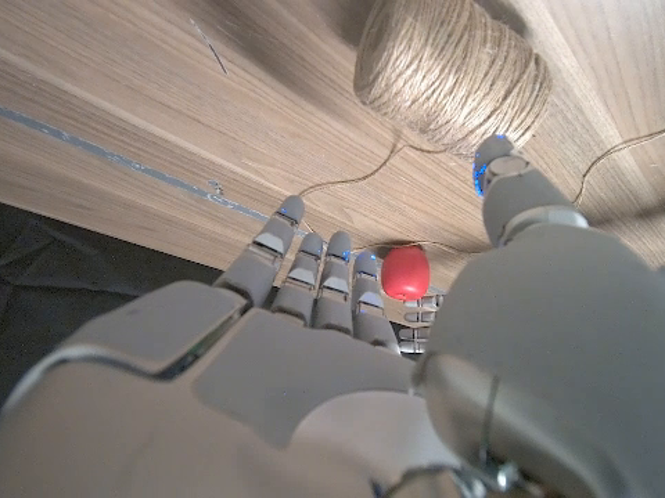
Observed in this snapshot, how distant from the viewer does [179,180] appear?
15.51 inches

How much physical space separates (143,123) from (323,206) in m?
0.200

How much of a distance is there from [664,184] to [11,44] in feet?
1.922

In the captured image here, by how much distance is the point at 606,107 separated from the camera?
227 mm

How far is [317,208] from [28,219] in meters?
0.477

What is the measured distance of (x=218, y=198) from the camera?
1.373 feet

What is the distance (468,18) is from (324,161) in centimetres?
18.9

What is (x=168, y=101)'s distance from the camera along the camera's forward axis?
0.290 meters

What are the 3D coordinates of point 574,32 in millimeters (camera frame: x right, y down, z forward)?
(155, -128, 188)

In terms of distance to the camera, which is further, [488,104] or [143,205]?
[143,205]

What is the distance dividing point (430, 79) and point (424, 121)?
0.079 feet

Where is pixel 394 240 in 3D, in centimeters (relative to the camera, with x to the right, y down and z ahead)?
(9.3, -1.2, 45.3)

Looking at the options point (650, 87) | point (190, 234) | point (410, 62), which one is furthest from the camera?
point (190, 234)

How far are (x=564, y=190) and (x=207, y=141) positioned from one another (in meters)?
0.377

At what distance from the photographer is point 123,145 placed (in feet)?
1.156

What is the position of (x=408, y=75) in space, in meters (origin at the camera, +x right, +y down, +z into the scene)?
(0.040, -0.083, 0.159)

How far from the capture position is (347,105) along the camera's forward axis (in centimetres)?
26.4

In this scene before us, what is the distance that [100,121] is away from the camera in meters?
0.324

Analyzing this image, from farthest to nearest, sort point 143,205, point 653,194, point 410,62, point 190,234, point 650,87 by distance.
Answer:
point 190,234 → point 143,205 → point 653,194 → point 650,87 → point 410,62

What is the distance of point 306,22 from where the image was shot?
212 mm

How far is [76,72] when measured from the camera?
27.8cm

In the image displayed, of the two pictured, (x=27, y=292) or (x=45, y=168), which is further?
(x=27, y=292)

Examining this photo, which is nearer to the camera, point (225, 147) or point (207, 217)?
point (225, 147)
